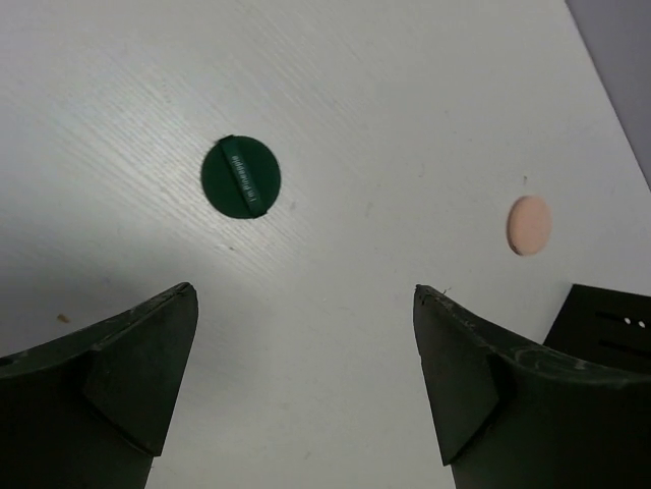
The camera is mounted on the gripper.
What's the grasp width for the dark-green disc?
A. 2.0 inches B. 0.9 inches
A
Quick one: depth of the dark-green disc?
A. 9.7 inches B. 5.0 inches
A
